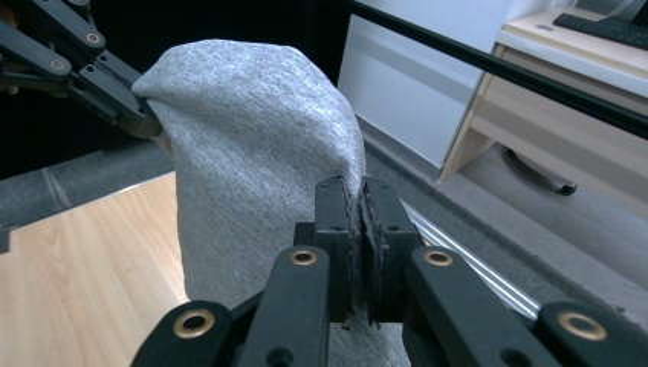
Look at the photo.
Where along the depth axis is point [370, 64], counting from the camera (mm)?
~1652 millimeters

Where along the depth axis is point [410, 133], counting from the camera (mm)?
~1643 millimeters

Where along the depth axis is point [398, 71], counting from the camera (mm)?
~1543 millimeters

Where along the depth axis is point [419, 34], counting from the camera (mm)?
~1068 millimeters

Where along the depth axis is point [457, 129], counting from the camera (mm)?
~1446 millimeters

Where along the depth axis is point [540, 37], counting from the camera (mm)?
~1077 millimeters

